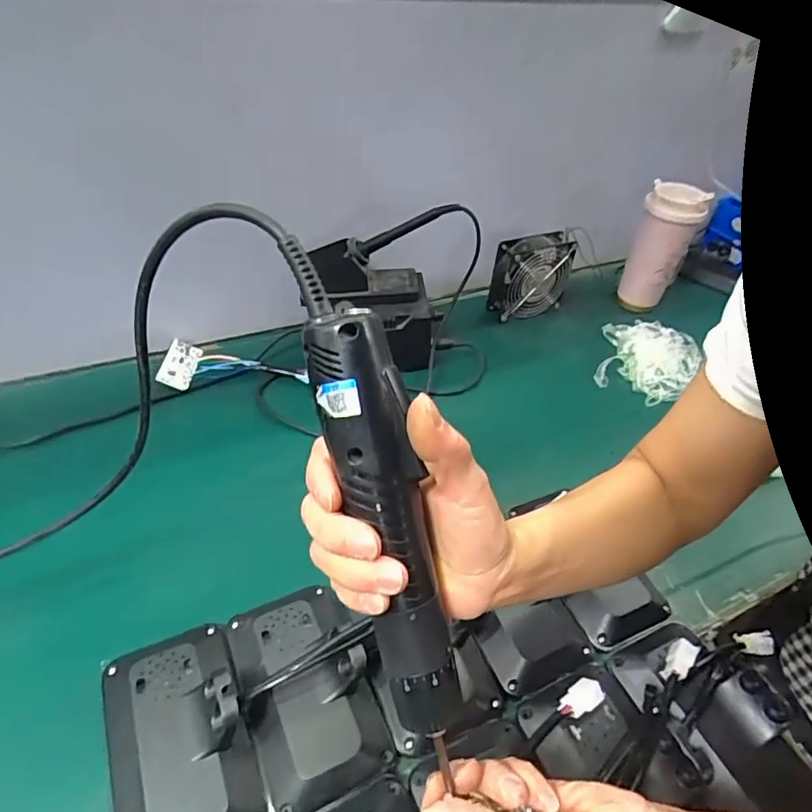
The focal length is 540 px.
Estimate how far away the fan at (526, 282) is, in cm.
81.9
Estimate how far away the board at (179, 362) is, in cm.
69.2
